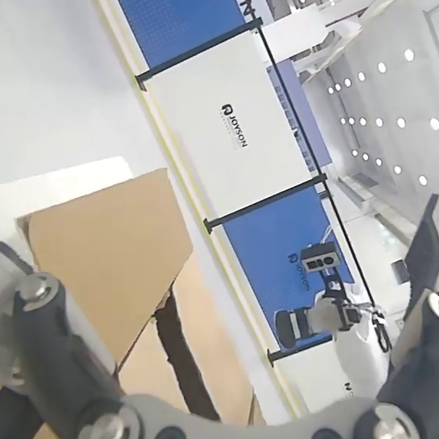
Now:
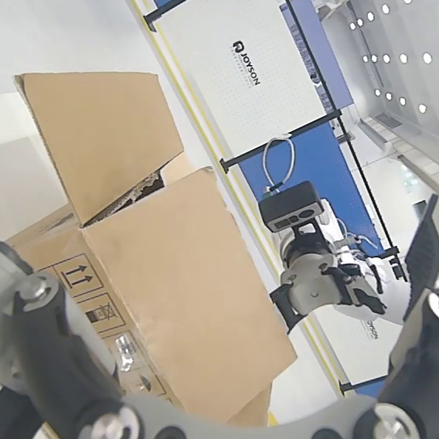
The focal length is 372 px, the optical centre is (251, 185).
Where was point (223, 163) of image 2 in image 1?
[207, 223]
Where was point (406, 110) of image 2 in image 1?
[382, 171]
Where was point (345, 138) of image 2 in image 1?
[327, 195]
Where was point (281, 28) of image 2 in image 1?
[268, 91]
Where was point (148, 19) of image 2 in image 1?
[139, 79]
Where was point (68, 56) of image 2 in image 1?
[58, 115]
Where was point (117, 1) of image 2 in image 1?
[111, 62]
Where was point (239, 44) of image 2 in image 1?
[228, 107]
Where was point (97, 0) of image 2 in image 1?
[91, 59]
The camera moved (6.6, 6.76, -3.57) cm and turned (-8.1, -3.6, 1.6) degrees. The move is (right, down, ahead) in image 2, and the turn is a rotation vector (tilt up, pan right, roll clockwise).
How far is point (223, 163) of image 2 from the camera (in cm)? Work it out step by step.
In image 1: (207, 223)
Lens distortion: small
Without the rotation = (207, 223) rotated by (8.1, 3.6, -1.6) degrees = (231, 171)
Parallax in x = 231 - 223 = 8 px, too small to triangulate
Depth by eye ≈ 337.0 cm
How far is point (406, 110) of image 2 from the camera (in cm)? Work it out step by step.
In image 1: (382, 171)
Lens distortion: small
Without the rotation = (382, 171) rotated by (8.1, 3.6, -1.6) degrees = (410, 112)
Parallax in x = 410 - 406 = 4 px, too small to triangulate
Depth by eye ≈ 832.3 cm
